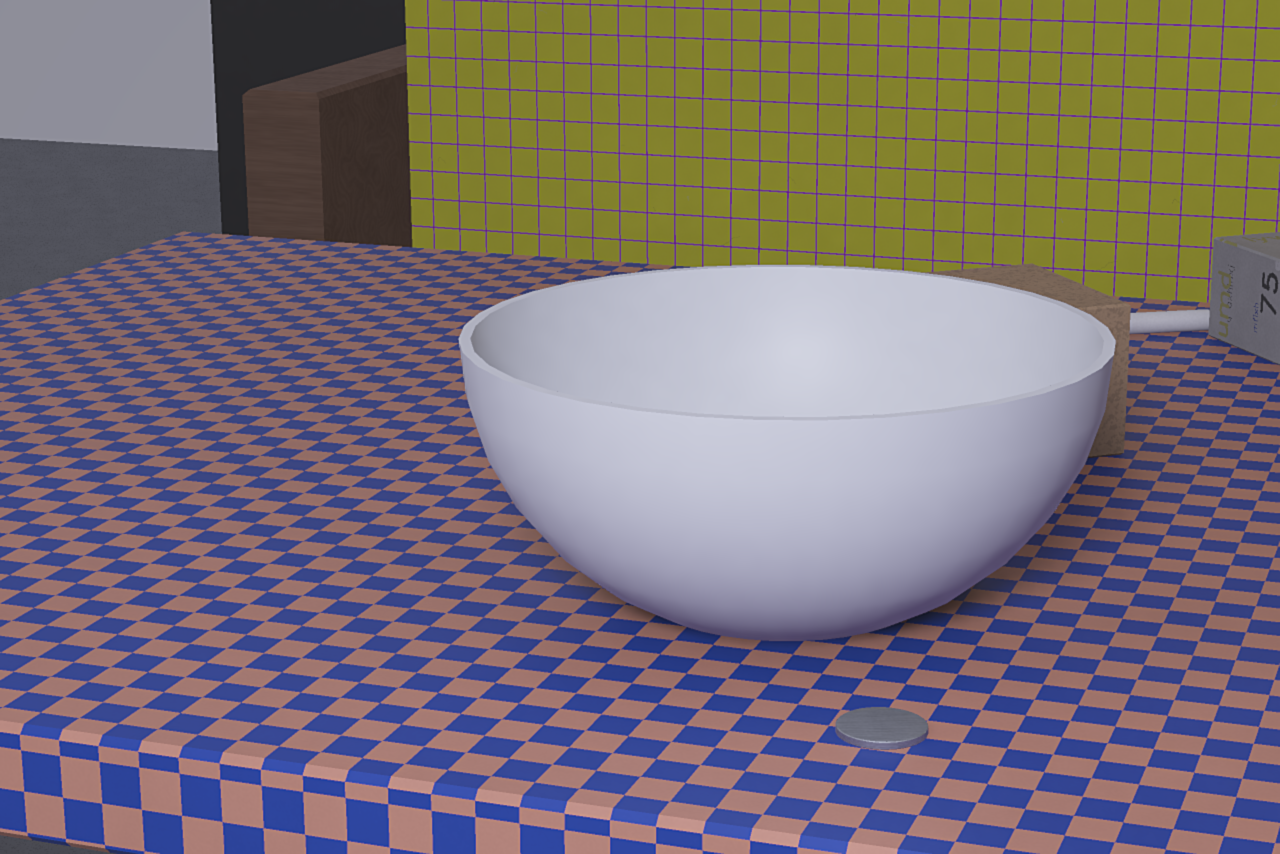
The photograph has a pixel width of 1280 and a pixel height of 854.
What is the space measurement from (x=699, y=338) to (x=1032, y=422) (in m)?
0.16

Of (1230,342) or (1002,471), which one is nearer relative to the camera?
(1002,471)

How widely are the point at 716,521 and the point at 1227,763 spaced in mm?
129

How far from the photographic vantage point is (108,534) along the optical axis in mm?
744

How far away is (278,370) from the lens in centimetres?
92.7

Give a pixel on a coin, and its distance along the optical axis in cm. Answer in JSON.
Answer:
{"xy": [881, 728], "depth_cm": 59.5}

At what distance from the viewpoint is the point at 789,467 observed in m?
0.59

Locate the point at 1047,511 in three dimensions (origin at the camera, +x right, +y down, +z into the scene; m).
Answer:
(0.103, 0.021, 0.645)

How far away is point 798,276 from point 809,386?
32mm

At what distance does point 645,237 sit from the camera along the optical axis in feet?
4.58

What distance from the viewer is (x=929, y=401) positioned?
737mm

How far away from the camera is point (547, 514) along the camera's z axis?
25.14 inches

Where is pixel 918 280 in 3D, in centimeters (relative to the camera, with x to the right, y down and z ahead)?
(8.0, -4.2, 74.0)

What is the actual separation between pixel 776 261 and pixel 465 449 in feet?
1.87

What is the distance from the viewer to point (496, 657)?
646 mm

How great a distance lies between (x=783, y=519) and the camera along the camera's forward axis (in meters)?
0.60

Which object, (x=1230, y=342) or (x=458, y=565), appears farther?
(x=1230, y=342)

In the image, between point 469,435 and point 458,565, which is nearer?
point 458,565
